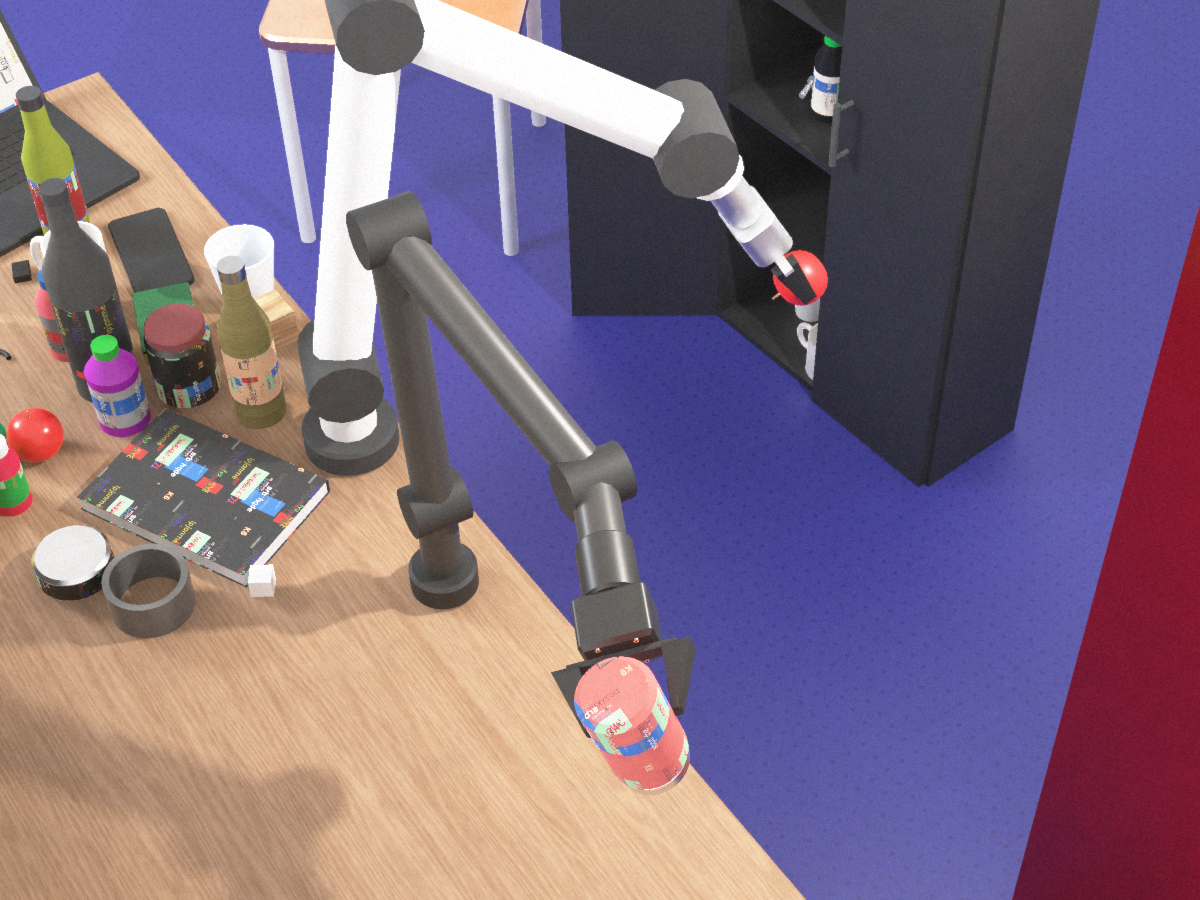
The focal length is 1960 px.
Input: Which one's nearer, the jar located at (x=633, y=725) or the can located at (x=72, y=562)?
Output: The jar
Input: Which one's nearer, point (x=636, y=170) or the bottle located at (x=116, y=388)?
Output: The bottle located at (x=116, y=388)
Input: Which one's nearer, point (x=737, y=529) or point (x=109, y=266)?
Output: Point (x=109, y=266)
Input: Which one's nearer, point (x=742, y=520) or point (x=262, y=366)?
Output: Point (x=262, y=366)
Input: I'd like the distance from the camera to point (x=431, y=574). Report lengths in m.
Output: Around 2.08m
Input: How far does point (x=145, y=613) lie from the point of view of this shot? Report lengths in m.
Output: Around 2.05m
